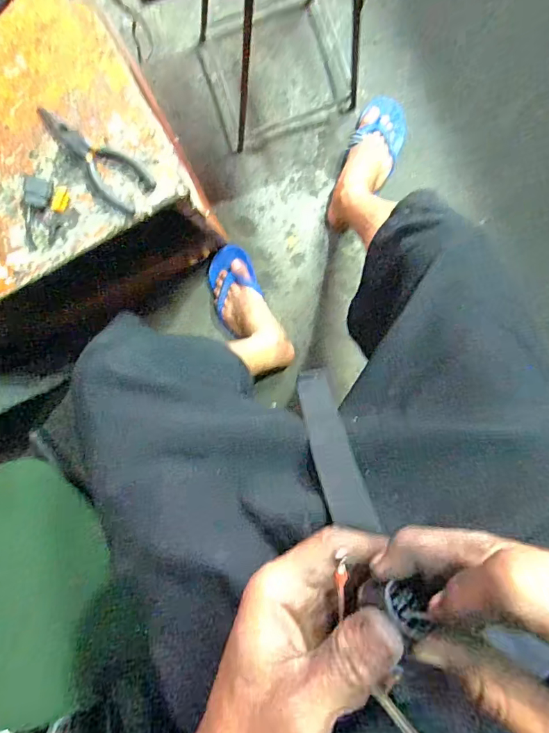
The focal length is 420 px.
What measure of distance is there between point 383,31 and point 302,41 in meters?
0.169

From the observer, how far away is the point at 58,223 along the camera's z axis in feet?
1.435

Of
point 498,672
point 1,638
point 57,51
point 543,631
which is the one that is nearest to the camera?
point 543,631

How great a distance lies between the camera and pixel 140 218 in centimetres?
44.1

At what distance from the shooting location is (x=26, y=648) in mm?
827

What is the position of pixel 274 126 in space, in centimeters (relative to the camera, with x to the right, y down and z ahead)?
(-0.3, -53.4, 87.9)

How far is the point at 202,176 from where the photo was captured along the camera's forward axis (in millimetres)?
900

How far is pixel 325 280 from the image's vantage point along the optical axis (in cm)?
95.3

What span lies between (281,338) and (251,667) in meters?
0.658

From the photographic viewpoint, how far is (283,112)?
86.6 cm

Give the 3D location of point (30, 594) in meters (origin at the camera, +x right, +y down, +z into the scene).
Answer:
(-0.467, 0.425, 0.830)

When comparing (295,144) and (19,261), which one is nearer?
(19,261)

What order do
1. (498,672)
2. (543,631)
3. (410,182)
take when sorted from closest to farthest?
(543,631)
(498,672)
(410,182)

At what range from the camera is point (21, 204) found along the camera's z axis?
43.4cm

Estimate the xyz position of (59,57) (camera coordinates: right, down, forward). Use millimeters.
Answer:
(-234, -337, 406)

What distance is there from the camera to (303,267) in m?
0.936

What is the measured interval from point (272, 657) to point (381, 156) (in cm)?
87.7

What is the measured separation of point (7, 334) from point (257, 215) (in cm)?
55.4

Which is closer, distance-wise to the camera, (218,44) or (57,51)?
(57,51)

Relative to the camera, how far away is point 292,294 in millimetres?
942

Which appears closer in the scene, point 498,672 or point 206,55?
point 498,672

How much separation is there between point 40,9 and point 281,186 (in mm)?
573

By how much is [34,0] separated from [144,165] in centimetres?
21.6
